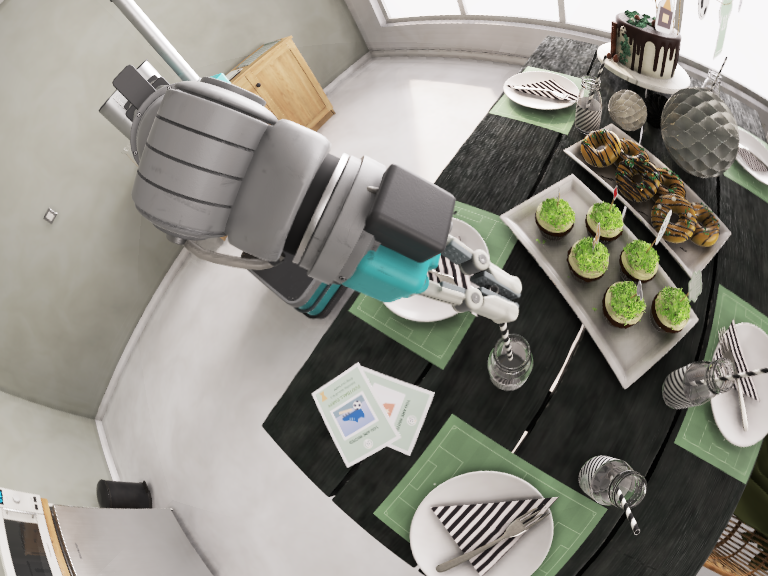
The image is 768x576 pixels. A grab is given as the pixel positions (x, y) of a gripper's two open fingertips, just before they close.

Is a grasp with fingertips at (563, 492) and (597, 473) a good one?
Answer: No

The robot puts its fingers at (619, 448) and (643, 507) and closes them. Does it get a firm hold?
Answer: Yes

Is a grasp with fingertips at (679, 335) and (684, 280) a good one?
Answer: No

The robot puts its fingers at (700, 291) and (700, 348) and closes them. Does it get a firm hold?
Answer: No

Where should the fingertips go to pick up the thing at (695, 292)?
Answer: [[683, 313], [696, 268]]

